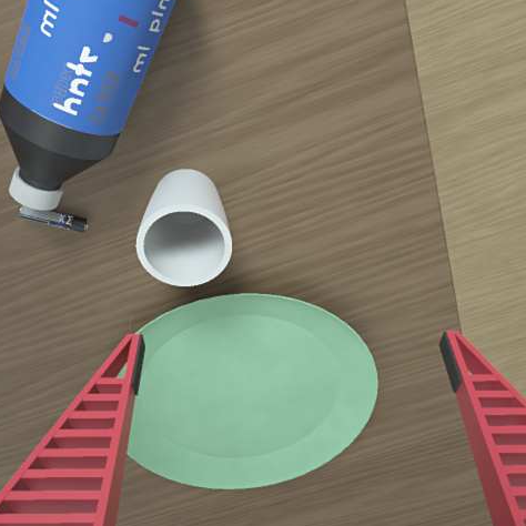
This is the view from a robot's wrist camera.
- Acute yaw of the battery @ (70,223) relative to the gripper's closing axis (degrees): 19 degrees
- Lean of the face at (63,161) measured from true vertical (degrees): 52 degrees
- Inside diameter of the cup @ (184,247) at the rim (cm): 5.0 centimetres
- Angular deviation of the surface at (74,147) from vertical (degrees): 66 degrees
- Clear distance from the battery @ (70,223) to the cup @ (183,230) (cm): 4.9 centimetres
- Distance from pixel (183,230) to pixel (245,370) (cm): 15.5 centimetres
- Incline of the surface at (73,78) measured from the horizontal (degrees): 3 degrees
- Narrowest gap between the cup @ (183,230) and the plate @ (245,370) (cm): 5.2 centimetres
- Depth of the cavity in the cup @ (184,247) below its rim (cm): 6.4 centimetres
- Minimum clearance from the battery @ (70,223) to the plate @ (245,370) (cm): 8.7 centimetres
